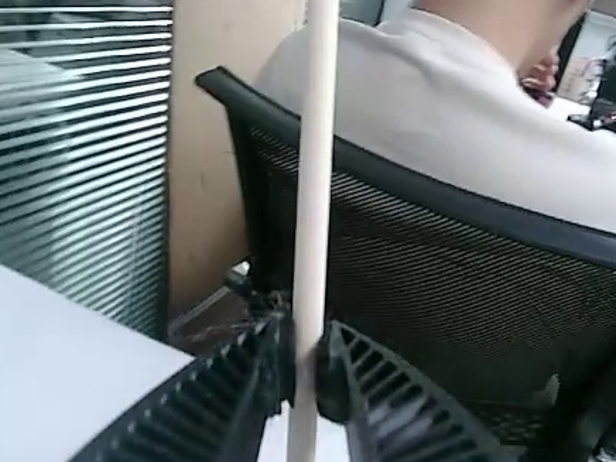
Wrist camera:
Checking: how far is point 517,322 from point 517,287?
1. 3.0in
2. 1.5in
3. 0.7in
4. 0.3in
2

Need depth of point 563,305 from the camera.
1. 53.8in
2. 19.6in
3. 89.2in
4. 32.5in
2

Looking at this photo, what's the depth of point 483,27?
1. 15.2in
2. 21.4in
2

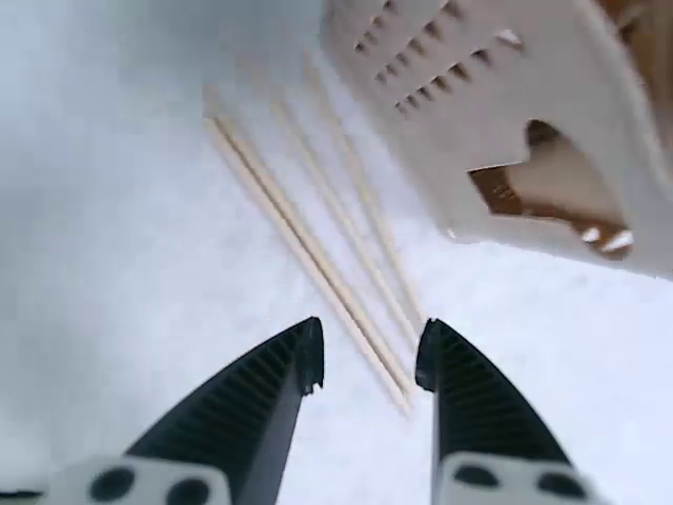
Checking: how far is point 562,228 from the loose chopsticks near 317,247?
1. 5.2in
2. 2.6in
1

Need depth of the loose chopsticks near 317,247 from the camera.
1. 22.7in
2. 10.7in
2

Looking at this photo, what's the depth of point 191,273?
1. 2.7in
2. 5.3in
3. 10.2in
3

